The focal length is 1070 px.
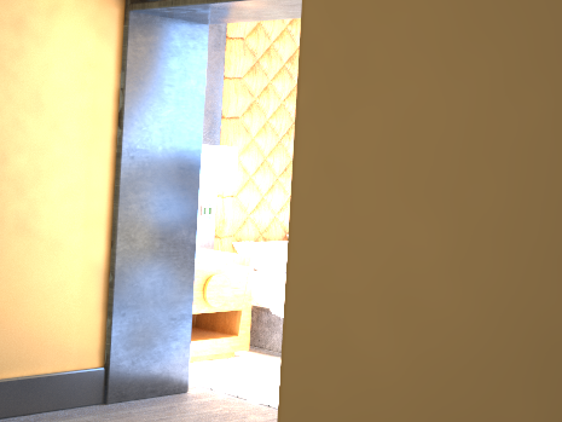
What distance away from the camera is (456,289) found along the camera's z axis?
72 centimetres

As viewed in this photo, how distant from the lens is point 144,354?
5.91 meters

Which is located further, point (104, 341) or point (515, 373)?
point (104, 341)

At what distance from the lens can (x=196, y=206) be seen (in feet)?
20.0

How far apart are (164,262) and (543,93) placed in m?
5.36

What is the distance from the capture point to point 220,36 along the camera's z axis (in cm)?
776

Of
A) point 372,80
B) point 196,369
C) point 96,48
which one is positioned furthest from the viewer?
point 196,369

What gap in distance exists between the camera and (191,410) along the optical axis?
18.9 feet

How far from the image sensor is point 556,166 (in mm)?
671

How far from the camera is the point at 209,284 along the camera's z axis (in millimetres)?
6945

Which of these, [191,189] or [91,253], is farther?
[191,189]

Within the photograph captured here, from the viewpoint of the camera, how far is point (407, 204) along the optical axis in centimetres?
75

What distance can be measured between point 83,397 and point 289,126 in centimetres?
332

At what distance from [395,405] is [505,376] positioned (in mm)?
92

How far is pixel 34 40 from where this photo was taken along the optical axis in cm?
528

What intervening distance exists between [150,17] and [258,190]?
259 centimetres

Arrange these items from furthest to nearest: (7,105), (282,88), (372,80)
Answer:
(282,88), (7,105), (372,80)

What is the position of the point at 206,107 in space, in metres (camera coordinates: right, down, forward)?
(-0.54, -0.75, 7.71)

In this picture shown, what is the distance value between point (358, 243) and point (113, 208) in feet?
16.5

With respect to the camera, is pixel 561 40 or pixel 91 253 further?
pixel 91 253

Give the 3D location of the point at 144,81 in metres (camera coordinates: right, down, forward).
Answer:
(-0.74, -0.70, 5.76)

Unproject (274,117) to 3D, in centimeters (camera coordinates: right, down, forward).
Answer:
(-5, -71, 820)

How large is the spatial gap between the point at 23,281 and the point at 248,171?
297cm
